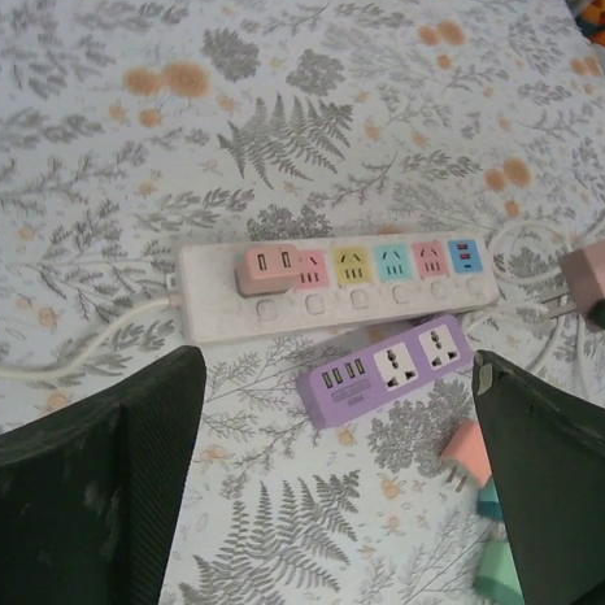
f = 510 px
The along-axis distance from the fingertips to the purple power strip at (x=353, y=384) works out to 12.8 cm.
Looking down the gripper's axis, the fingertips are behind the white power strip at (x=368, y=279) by 21.8 cm.
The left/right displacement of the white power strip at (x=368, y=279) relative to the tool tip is 2.7 cm right.
